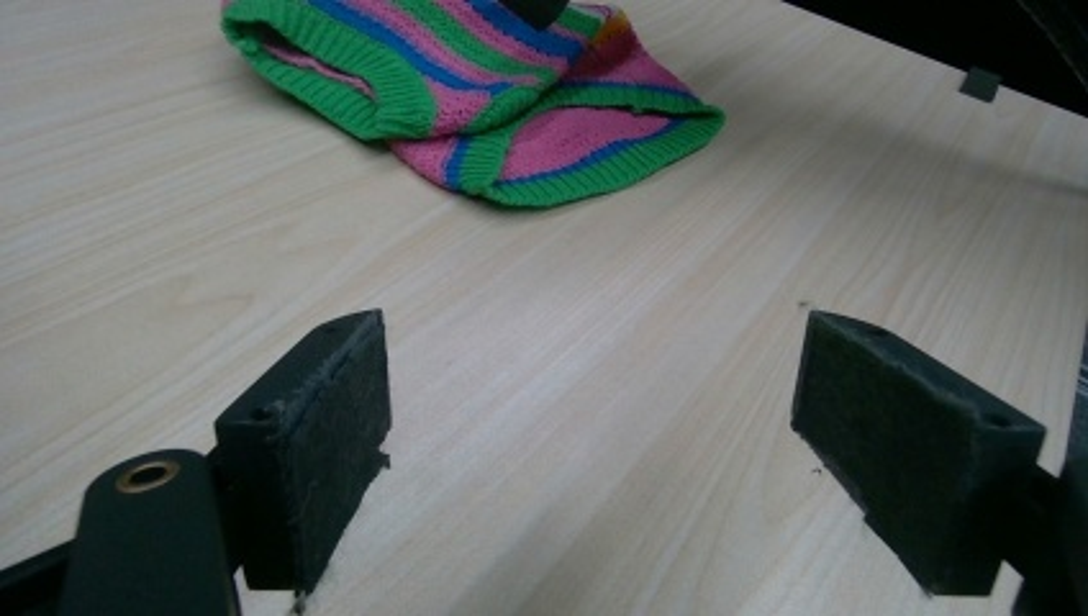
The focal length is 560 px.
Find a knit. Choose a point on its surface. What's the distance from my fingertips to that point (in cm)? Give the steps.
Where the fingertips would meet: pixel (591, 345), depth ≈ 11.4 cm
Knit: pixel (535, 116), depth ≈ 27.1 cm
Forward = object depth − fingertip depth = 27.1 − 11.4 = 15.7 cm
Right of the fingertips ≈ -1.4 cm
Down from the fingertips ≈ -10.1 cm
Distance = √(forward² + right² + down²) = √(15.7² + (-1.4)² + (-10.1)²) = 18.7 cm
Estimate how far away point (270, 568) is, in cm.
6.8
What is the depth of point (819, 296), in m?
0.22
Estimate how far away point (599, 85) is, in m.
0.29
